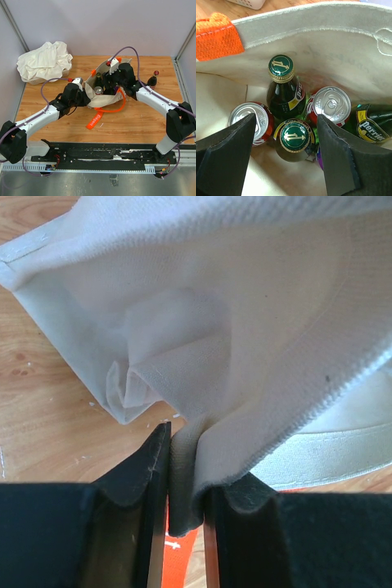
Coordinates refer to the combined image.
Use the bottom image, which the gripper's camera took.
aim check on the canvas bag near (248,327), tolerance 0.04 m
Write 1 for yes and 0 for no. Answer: 0
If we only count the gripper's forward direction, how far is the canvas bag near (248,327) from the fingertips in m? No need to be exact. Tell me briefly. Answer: About 0.01 m.
